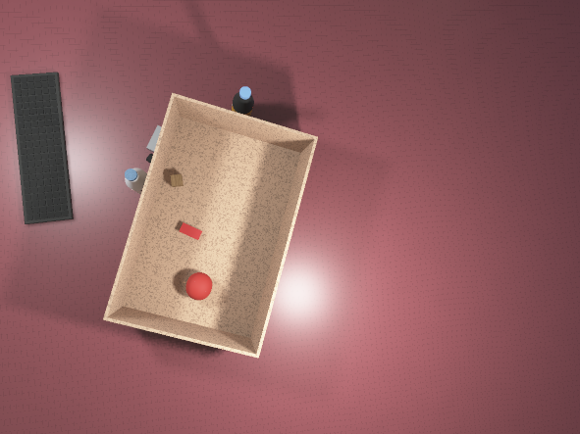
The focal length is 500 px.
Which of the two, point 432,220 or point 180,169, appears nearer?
point 180,169

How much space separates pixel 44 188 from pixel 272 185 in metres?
0.66

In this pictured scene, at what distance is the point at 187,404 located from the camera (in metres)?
1.48

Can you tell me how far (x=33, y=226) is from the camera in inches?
56.58

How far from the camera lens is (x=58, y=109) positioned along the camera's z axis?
4.749ft

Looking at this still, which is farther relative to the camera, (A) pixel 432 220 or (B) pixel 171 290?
(A) pixel 432 220

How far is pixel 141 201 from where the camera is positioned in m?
1.27

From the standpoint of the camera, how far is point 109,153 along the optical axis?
4.846ft

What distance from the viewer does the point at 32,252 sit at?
1434mm

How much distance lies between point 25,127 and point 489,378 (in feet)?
5.27

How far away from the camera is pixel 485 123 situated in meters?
1.66

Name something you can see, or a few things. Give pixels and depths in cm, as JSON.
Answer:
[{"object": "bottle", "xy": [243, 101], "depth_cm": 134.7}, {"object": "keyboard", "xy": [41, 148], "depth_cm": 143.3}]

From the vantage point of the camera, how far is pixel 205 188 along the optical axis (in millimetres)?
1511

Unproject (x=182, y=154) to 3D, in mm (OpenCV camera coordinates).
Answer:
(-325, -189, 1505)

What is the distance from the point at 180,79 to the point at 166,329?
29.20 inches

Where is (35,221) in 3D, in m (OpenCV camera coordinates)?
(-0.723, 0.014, 1.425)
